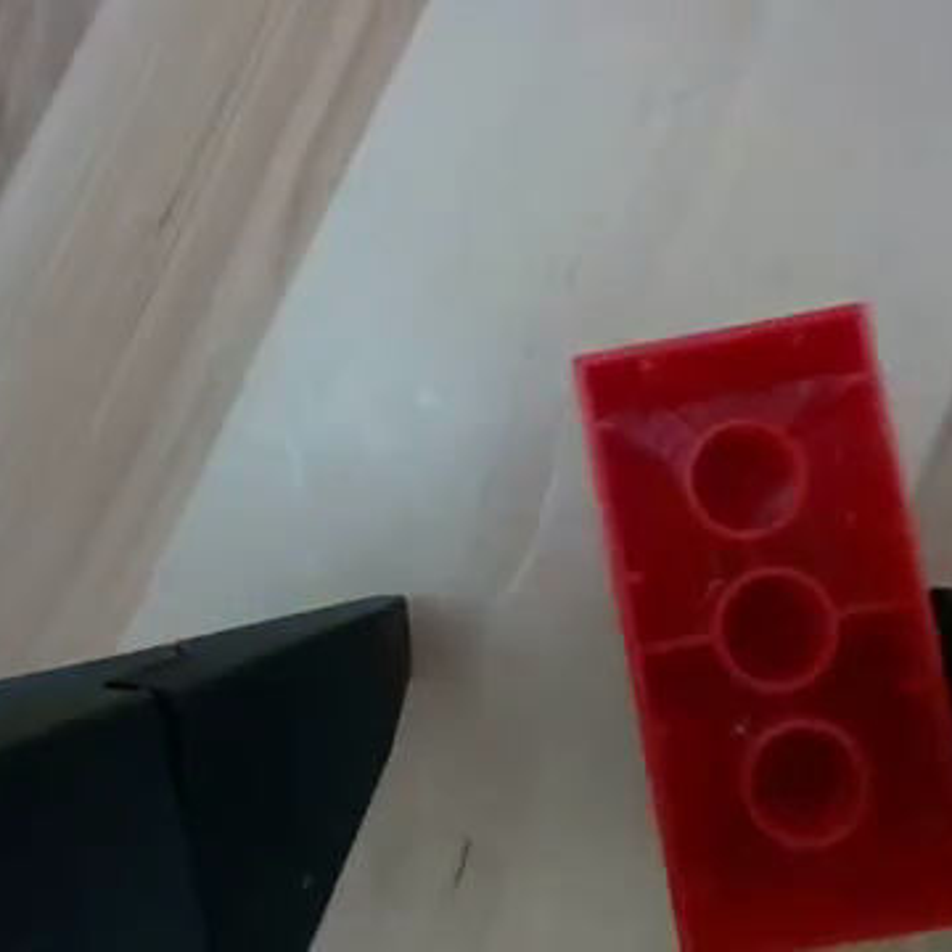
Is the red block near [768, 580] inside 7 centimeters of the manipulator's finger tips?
yes
